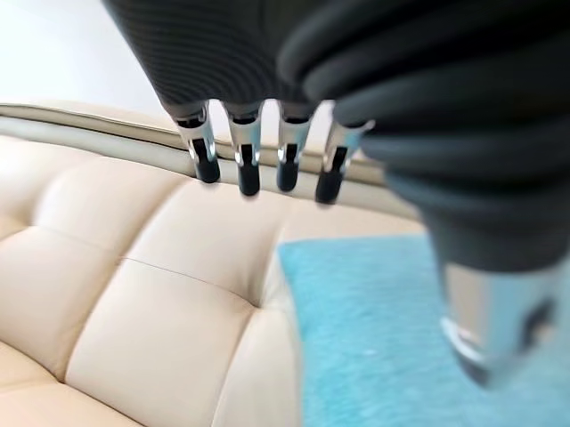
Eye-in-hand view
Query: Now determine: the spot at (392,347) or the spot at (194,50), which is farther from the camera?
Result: spot at (392,347)
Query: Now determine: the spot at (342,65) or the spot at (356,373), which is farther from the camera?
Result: spot at (356,373)
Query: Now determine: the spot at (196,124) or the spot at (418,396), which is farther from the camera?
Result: spot at (418,396)
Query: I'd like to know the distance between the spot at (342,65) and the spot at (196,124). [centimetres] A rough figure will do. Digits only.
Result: 9
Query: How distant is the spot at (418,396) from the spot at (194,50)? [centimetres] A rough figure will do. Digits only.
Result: 26
